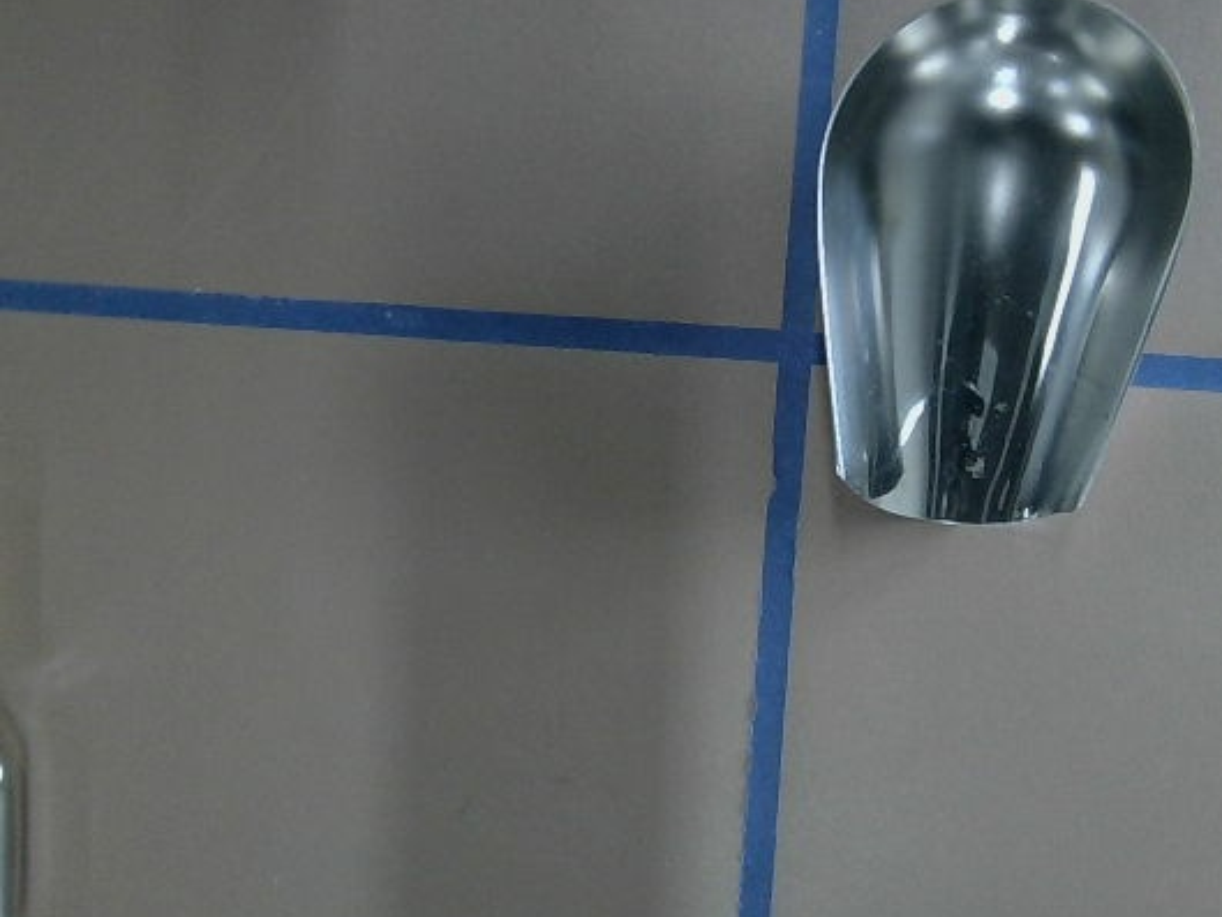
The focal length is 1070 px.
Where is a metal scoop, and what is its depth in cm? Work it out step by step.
Pixel: (1008, 146)
Edges: (821, 188), (1188, 188)
Size in the image = 1188 - 821 = 367 px
True size ~ 9.6 cm
Distance from the camera = focal length * true size / size in the image = 1070 * 9.6 / 367 = 28.0 cm
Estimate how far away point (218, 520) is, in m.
0.337
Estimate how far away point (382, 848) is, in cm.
33.7
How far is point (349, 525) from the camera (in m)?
0.335
